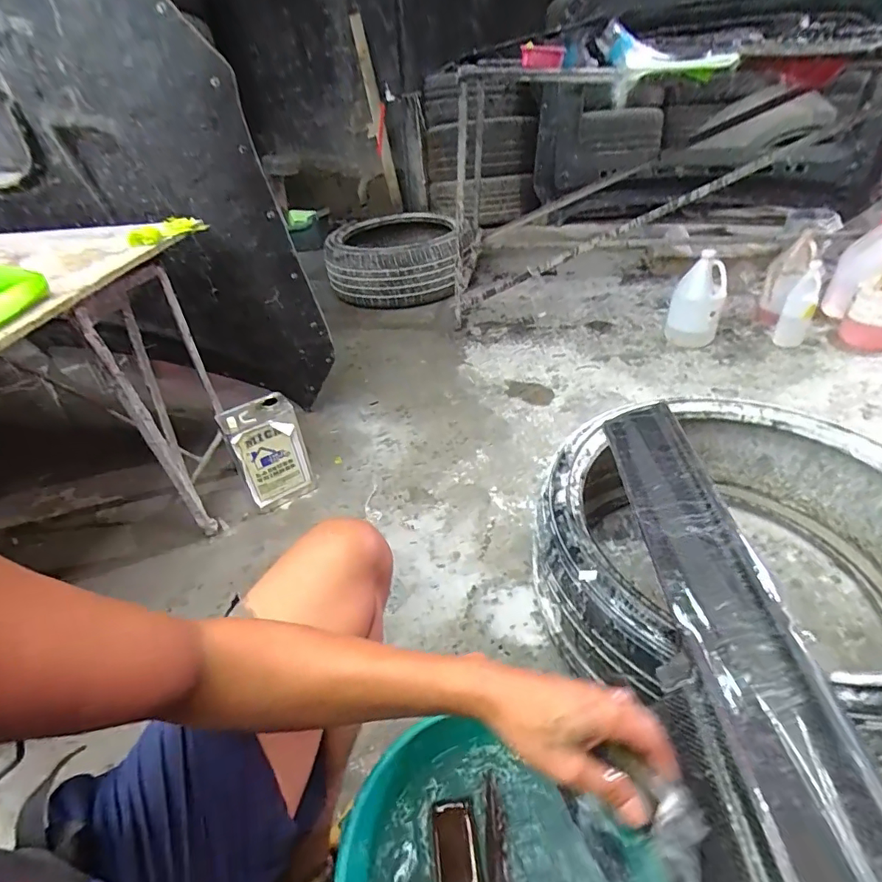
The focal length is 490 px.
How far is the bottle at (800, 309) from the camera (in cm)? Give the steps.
Edge pixels: (818, 259), (782, 348)
Actual size ≈ 29.9 cm
Size in the image = √((818 - 782)² + (348 - 259)²) = 96 px
Depth = focal length × actual size / size in the image = 490 × 29.9 / 96 = 152.6 cm
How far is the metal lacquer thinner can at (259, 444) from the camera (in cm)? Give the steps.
Edge pixels: (250, 401), (291, 499)
Actual size ≈ 25.6 cm
Size in the image = √((291 - 250)² + (499 - 401)²) = 106 px
Depth = focal length × actual size / size in the image = 490 × 25.6 / 106 = 118.3 cm
